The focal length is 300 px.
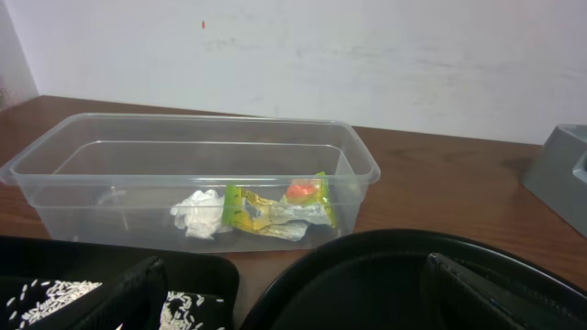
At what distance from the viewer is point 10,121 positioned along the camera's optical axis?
0.52m

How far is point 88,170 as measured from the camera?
0.35m

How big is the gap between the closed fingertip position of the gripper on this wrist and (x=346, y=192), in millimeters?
192

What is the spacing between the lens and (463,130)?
0.61 metres

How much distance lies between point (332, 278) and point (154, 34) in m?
0.53

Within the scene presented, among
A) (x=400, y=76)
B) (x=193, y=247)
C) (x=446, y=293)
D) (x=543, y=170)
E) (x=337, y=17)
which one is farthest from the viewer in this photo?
(x=400, y=76)

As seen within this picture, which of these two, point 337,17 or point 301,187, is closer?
point 301,187

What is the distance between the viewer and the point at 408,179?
0.47 m

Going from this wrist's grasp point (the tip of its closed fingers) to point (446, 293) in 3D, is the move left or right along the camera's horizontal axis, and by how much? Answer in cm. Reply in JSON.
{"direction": "right", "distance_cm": 4.2}

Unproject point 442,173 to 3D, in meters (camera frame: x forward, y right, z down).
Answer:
(0.490, 0.240, 0.010)

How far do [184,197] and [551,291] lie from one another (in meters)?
0.36

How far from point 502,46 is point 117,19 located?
693 mm

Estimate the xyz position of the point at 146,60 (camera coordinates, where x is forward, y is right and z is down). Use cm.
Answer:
(57.1, -29.1, -20.6)

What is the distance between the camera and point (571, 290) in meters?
0.28

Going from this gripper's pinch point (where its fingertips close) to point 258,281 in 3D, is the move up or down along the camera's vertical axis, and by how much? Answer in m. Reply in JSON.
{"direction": "down", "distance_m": 0.076}

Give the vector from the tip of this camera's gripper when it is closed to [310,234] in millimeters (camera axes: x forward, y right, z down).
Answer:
(219, 15, 36)

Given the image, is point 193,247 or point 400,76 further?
point 400,76

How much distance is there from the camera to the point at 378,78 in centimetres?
56.0

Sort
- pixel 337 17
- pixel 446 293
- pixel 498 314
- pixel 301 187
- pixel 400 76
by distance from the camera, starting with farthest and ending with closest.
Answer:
pixel 400 76, pixel 337 17, pixel 301 187, pixel 446 293, pixel 498 314

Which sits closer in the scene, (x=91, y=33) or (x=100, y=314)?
(x=100, y=314)

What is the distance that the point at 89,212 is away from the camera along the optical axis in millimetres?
267

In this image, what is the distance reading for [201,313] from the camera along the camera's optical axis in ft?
0.82

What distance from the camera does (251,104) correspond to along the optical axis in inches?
23.57

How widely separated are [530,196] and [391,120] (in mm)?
266

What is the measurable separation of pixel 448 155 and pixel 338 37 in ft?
0.96

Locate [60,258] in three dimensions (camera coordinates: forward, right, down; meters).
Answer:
(0.260, -0.209, 0.080)

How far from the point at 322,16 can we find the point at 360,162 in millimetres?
321
